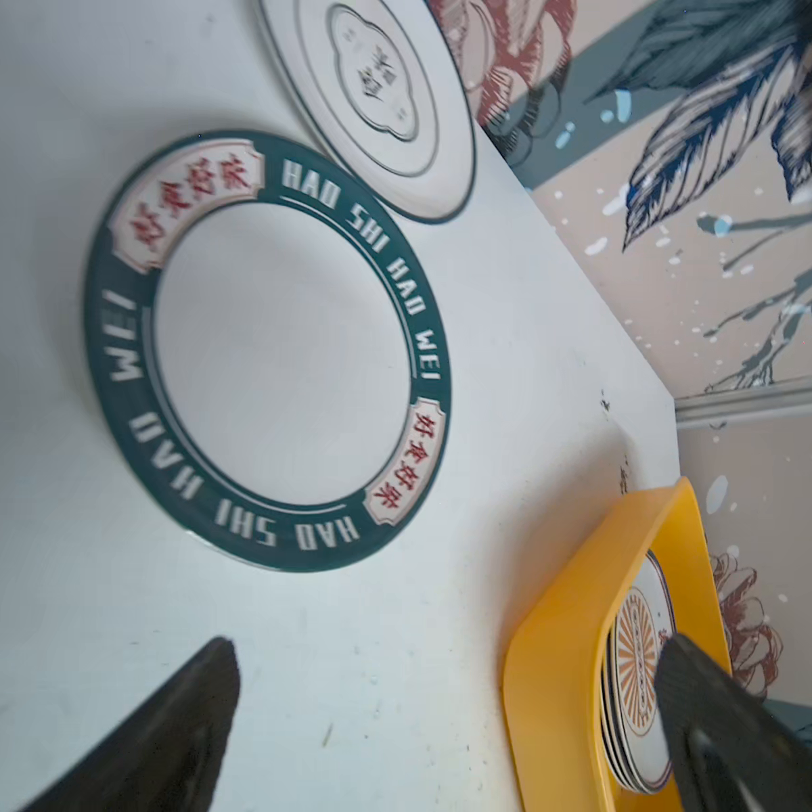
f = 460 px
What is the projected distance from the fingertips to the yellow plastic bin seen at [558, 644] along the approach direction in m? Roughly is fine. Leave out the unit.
0.12
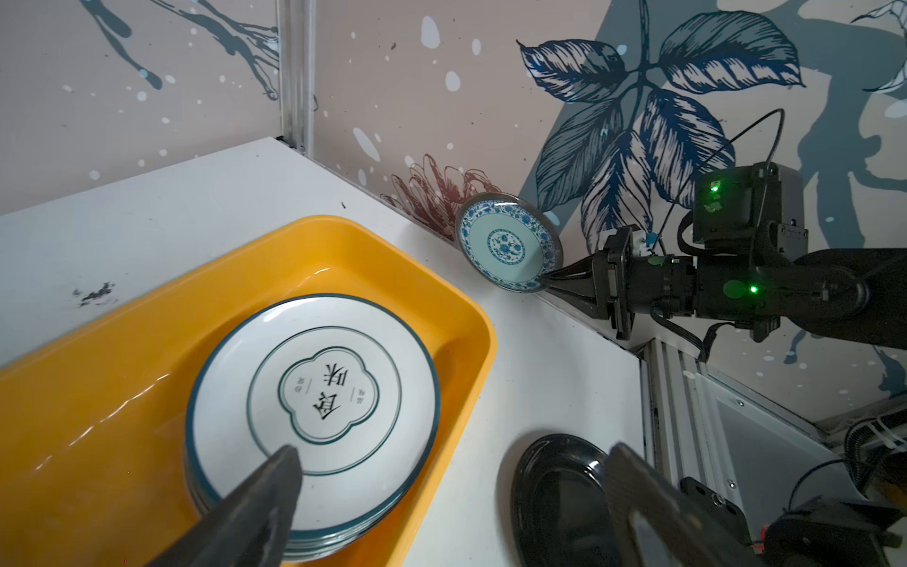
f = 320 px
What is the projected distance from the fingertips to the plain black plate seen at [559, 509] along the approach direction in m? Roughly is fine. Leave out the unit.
0.11
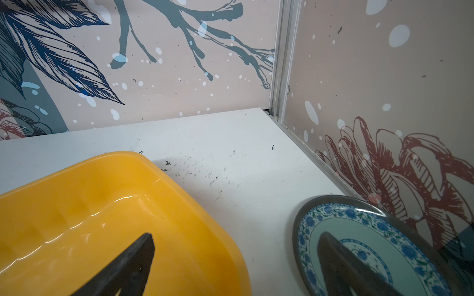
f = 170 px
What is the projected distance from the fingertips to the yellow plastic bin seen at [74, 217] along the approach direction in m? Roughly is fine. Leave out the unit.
0.08
